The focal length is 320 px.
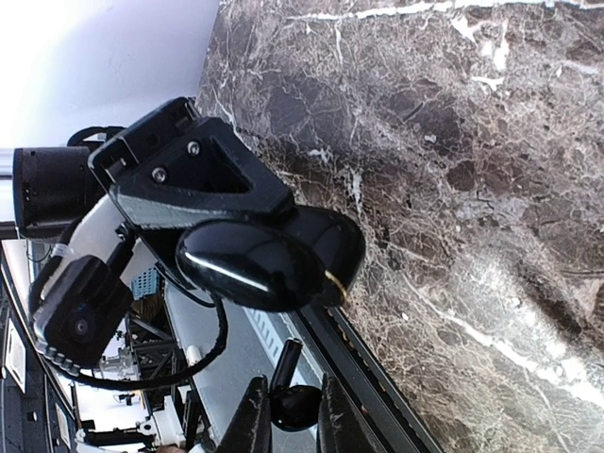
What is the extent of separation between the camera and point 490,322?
5.34 inches

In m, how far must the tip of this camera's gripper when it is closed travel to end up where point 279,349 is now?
0.223

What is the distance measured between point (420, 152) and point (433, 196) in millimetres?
26

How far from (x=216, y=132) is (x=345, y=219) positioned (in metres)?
0.081

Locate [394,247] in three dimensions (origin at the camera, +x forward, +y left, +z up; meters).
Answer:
(0.189, -0.062, -0.012)

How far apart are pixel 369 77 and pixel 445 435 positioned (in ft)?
0.761

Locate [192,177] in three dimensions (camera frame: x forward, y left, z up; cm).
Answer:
(14.5, 4.7, 2.3)

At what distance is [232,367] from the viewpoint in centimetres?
41.9

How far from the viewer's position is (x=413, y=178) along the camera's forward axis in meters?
0.175

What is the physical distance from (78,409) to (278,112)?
3.473 m

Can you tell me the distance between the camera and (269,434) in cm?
6.3

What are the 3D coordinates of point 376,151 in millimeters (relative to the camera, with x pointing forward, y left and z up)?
(198, -53, 48)

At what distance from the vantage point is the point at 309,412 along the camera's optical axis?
0.233ft

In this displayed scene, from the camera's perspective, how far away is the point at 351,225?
0.346 ft

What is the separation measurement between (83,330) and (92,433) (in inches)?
34.19

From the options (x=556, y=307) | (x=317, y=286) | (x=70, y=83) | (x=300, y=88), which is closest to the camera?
(x=317, y=286)

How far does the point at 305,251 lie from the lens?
0.278 feet

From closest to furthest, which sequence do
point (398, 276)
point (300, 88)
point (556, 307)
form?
1. point (556, 307)
2. point (398, 276)
3. point (300, 88)

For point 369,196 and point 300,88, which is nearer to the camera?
point 369,196

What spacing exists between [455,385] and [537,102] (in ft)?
0.496

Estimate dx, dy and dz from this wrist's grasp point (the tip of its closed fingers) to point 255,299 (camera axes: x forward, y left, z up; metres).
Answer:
(-0.011, 0.010, 0.033)

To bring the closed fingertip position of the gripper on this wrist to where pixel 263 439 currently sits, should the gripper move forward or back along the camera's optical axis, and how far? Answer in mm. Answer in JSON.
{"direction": "back", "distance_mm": 32}

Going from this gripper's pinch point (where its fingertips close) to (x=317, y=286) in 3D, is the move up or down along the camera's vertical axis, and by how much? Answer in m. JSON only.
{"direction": "up", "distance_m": 0.037}

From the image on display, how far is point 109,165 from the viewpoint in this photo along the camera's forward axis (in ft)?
0.468

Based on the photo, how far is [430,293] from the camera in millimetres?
167

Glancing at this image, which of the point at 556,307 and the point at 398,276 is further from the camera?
the point at 398,276

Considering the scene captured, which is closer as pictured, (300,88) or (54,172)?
(54,172)
